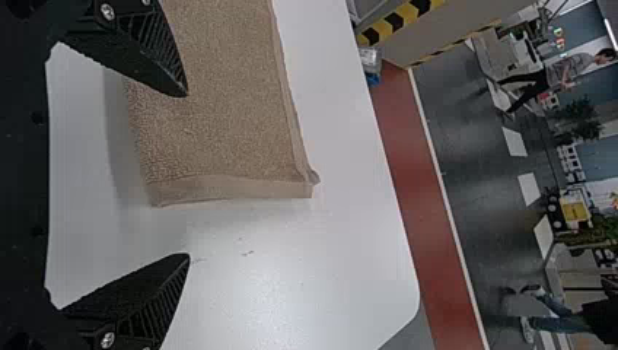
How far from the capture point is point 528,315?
376.5cm

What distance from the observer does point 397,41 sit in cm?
234.6

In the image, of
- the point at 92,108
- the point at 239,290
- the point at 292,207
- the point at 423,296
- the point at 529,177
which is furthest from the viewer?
the point at 529,177

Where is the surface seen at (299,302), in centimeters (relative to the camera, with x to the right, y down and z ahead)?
(-1.3, 11.8, 28.9)

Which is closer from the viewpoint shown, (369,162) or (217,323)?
(217,323)

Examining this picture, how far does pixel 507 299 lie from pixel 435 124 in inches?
81.43

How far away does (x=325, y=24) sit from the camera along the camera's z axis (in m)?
0.453

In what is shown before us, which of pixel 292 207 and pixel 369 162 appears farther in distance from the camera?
pixel 369 162

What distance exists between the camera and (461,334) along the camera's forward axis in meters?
2.330

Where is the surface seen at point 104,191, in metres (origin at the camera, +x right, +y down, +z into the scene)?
(-0.136, 0.012, 0.204)

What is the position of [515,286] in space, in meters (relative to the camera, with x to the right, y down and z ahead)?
(2.378, 1.332, 3.702)

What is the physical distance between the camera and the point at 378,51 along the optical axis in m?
2.126

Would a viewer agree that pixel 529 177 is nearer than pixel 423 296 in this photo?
No

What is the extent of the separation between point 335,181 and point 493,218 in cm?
406.9

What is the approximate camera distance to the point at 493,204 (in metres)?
3.955

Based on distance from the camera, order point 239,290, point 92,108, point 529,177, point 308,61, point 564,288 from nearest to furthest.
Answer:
1. point 92,108
2. point 239,290
3. point 308,61
4. point 564,288
5. point 529,177

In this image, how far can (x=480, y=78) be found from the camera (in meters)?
5.510

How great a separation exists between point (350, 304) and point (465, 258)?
2833 mm

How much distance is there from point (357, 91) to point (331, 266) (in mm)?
262

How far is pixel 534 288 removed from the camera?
405.6 cm

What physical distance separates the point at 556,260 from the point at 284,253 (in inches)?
286.44

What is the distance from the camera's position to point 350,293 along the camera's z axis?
1.114 feet

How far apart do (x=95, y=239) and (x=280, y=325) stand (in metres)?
0.157
